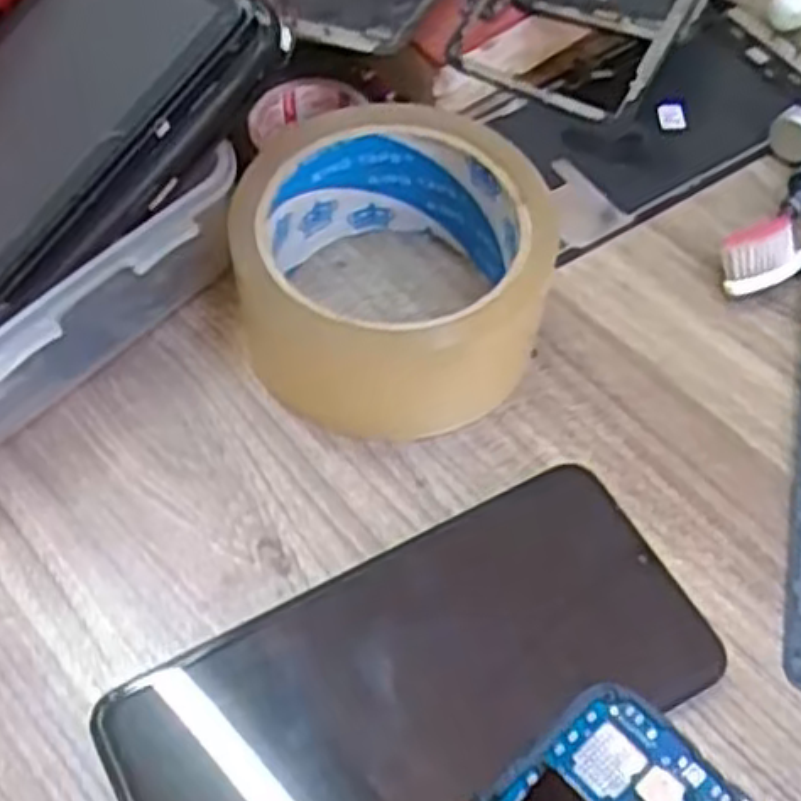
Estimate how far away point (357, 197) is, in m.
0.316
